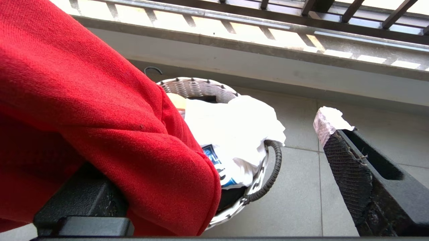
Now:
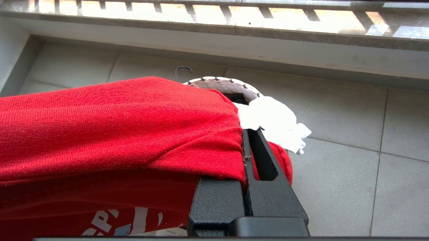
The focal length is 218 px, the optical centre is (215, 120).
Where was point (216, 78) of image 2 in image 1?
[192, 78]
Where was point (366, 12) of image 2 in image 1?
[307, 35]
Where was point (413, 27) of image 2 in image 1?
[338, 49]
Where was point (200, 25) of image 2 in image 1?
[163, 31]
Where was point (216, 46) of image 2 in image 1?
[174, 55]
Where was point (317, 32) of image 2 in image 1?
[273, 47]
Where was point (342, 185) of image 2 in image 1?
[295, 183]
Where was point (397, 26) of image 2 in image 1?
[328, 48]
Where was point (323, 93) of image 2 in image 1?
[270, 104]
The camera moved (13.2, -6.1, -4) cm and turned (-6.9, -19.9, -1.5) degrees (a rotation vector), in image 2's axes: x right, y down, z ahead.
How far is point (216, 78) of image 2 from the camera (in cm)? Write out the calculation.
Match in image 1: (192, 78)
Lens distortion: small
With the camera's turn undone = (192, 78) rotated by (6.9, 19.9, 1.5) degrees = (271, 49)
Parallax in x = 271 - 216 = 55 px
Pixels from centre = 271 - 215 = 56 px
Depth = (focal length * move right - pixels from centre * move ahead) / parallax = (218 * 13.2 - 56 * (-4)) / 55 = (2877.6 - (-224)) / 55 = 3101.6 / 55 = 56.4 cm
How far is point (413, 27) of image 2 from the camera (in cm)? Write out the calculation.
Match in image 1: (338, 49)
Lens distortion: small
With the camera's turn undone = (338, 49) rotated by (6.9, 19.9, 1.5) degrees = (486, -7)
Parallax in x = 486 - 413 = 73 px
Pixels from centre = 486 - 215 = 271 px
Depth = (focal length * move right - pixels from centre * move ahead) / parallax = (218 * 13.2 - 271 * (-4)) / 73 = (2877.6 - (-1084)) / 73 = 3961.6 / 73 = 54.3 cm
